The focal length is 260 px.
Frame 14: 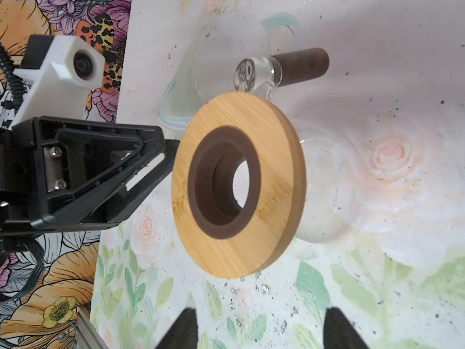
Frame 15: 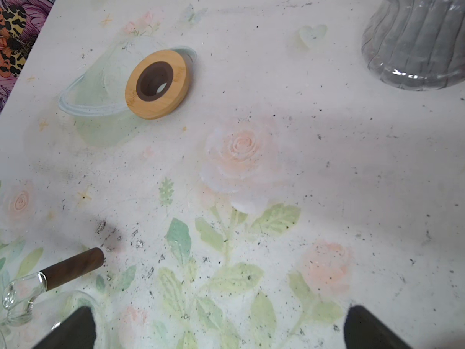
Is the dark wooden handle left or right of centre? left
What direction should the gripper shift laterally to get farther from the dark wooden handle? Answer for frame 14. left
